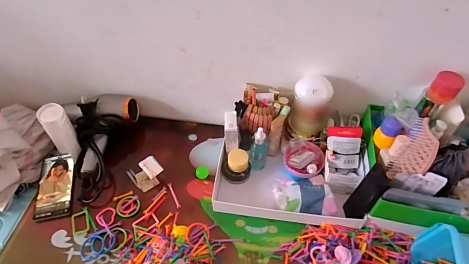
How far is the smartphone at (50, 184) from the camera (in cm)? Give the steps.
Edge pixels: (62, 154), (50, 219)
Physical size across the line of sight ≈ 14.4 cm
Apparent size = √((62 - 50)² + (219 - 154)²) = 66 px
Focal length ≈ 320 px
Depth = focal length · physical size / apparent size = 320 · 14.4 / 66 = 69.8 cm
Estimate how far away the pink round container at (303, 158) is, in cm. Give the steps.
Edge pixels: (283, 159), (324, 159)
Physical size across the line of sight ≈ 9.0 cm
Apparent size = 324 - 283 = 41 px
Depth = focal length · physical size / apparent size = 320 · 9.0 / 41 = 70.2 cm
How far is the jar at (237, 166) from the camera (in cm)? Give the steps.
Edge pixels: (236, 148), (236, 183)
Physical size across the line of sight ≈ 7.8 cm
Apparent size = 183 - 148 = 35 px
Depth = focal length · physical size / apparent size = 320 · 7.8 / 35 = 71.3 cm
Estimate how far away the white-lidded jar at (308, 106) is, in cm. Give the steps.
Edge pixels: (317, 75), (304, 138)
Physical size across the line of sight ≈ 13.7 cm
Apparent size = √((317 - 304)² + (138 - 75)²) = 64 px
Depth = focal length · physical size / apparent size = 320 · 13.7 / 64 = 68.5 cm
